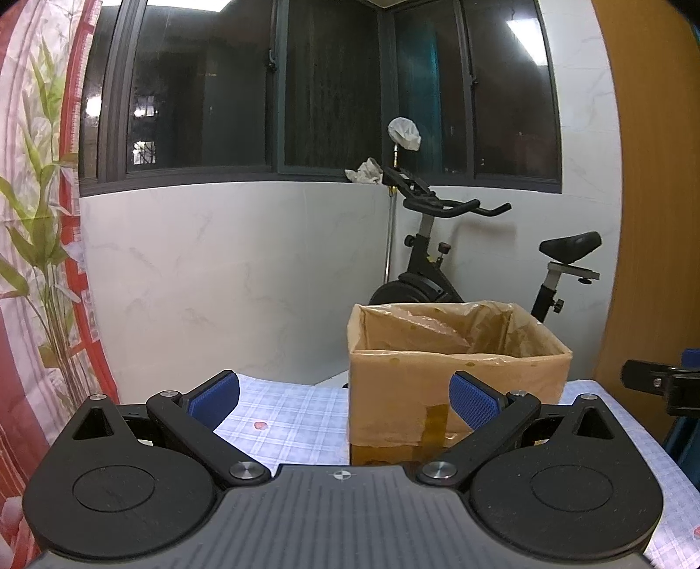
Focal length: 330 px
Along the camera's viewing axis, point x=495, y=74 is 1.25 m out.
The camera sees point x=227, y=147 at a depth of 1.25 m.
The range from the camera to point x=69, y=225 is 0.59 m.
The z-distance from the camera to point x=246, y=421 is 0.57 m.
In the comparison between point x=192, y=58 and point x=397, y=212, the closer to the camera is point x=192, y=58.
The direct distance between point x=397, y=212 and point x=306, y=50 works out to 1.07 m.
